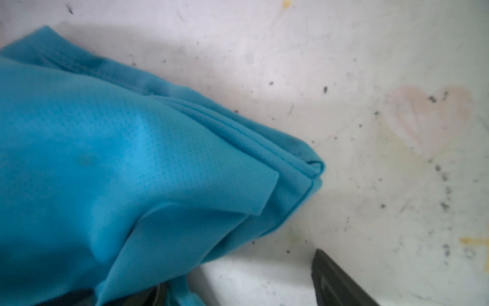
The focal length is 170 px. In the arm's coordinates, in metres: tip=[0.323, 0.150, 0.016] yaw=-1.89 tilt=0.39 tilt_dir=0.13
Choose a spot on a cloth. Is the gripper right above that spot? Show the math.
Cloth: pixel (85, 121)
Spot straight below the gripper: (240, 250)
Error right in the image ≈ -0.051 m
Error up in the image ≈ 0.067 m
Image right, in the arm's axes = (cos(yaw), sin(yaw)) = (cos(-1.89), sin(-1.89)) = (-0.314, -0.949)
Image up, in the arm's axes = (-sin(yaw), cos(yaw)) = (0.949, -0.314)
Move = error right · image right + error up · image up = -0.051 · (-0.314, -0.949) + 0.067 · (0.949, -0.314) = (0.080, 0.027) m
New position = tip + move = (0.323, 0.150) + (0.080, 0.027) = (0.403, 0.177) m
Distance to move = √(0.080² + 0.027²) = 0.084 m
Lined up (within 0.02 m)? 0.084 ≥ 0.02, so no
